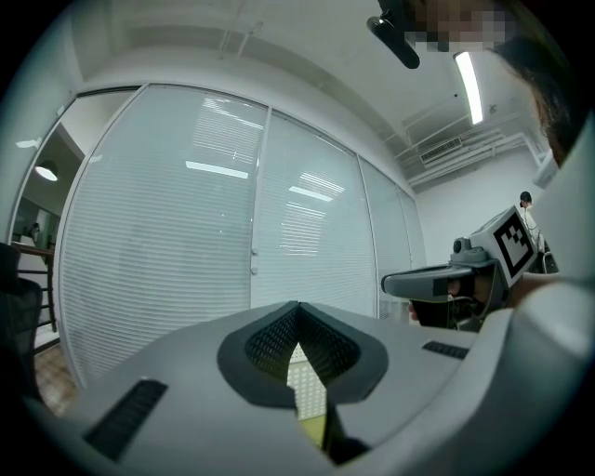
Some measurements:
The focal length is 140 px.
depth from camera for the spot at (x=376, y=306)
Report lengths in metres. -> 1.104 metres.
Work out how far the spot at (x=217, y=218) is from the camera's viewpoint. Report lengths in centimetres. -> 63.0 centimetres.
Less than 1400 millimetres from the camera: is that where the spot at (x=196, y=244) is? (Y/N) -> Y.
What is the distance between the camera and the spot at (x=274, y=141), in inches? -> 35.7 inches.
